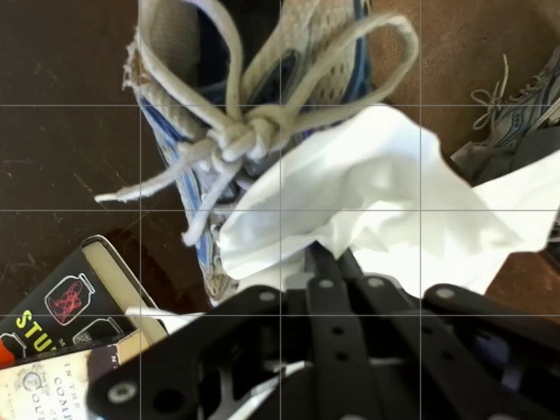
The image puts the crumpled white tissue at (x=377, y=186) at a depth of 15.7 cm.
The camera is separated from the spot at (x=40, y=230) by 30.5 cm.
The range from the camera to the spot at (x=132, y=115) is 26.3 cm.
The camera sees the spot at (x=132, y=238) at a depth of 28.1 cm.
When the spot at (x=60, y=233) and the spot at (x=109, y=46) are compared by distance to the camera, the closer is the spot at (x=109, y=46).
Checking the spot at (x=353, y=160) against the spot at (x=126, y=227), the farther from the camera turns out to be the spot at (x=126, y=227).
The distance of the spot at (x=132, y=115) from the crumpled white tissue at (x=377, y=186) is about 17.3 cm.
